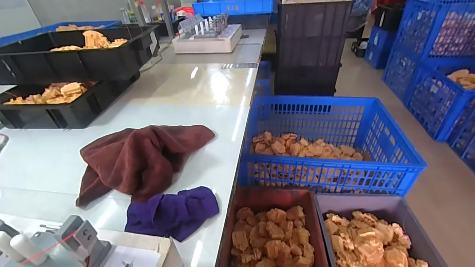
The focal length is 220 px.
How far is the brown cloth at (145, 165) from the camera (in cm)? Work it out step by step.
Edge pixels: (80, 150), (212, 138)
True span ≈ 29.7 cm
Apparent span = √((212 − 80)² + (150 − 138)²) = 133 px
Distance = focal length × true span / apparent span = 220 × 29.7 / 133 = 49.1 cm
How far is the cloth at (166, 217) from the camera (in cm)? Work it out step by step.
Edge pixels: (124, 226), (219, 208)
True span ≈ 17.4 cm
Apparent span = √((219 − 124)² + (226 − 208)²) = 97 px
Distance = focal length × true span / apparent span = 220 × 17.4 / 97 = 39.5 cm
